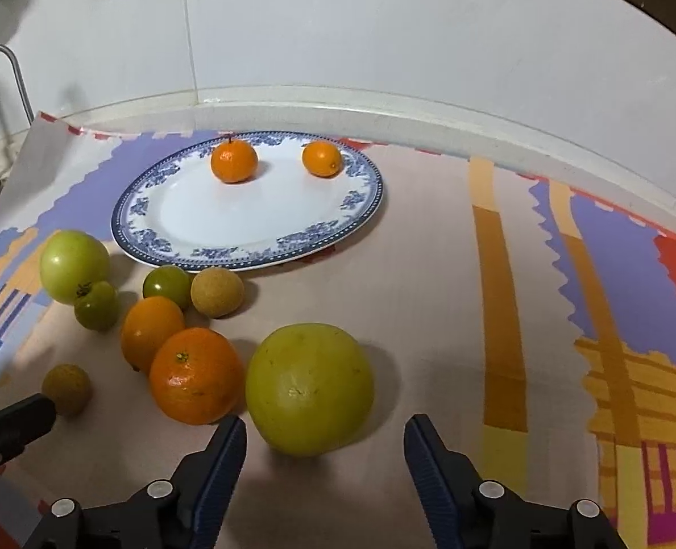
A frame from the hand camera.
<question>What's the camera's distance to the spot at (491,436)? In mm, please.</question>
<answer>Somewhere near 140 mm.</answer>
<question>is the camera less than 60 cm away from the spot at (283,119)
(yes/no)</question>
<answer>Yes.</answer>
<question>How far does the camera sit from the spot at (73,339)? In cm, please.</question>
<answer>Roughly 16.9 cm from the viewpoint.</answer>
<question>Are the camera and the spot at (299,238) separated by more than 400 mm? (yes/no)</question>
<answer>No.</answer>
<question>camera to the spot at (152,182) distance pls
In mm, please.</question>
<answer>The depth is 285 mm.</answer>
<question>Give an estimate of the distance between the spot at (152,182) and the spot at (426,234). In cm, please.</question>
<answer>Approximately 24.3 cm.</answer>
